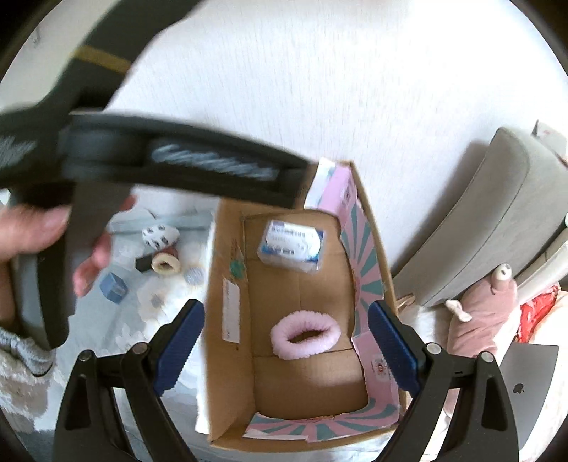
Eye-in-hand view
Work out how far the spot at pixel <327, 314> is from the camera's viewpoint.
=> 25.6 centimeters
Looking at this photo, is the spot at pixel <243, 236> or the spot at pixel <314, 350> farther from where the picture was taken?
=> the spot at pixel <243, 236>
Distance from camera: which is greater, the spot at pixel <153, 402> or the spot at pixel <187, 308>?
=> the spot at pixel <187, 308>
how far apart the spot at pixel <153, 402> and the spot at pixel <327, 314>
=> 23.8 centimeters
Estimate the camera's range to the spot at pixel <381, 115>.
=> 22.8 centimeters
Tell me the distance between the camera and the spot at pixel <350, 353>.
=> 22.7 centimeters
